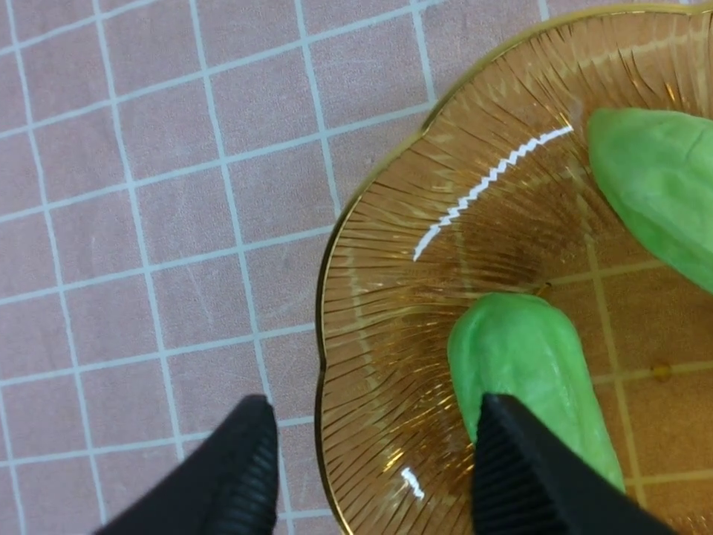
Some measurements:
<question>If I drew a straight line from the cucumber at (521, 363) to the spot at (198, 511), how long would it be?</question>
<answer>The cucumber at (521, 363) and the spot at (198, 511) are 15.4 cm apart.</answer>
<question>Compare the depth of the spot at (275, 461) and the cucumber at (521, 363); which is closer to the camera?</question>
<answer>In the comparison between the spot at (275, 461) and the cucumber at (521, 363), the closer to the camera is the spot at (275, 461).</answer>
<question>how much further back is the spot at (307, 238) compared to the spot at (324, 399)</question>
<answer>Taking the spot at (324, 399) as the reference, the spot at (307, 238) is farther away by 4.2 cm.</answer>
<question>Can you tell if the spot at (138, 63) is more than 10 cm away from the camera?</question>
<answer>yes</answer>
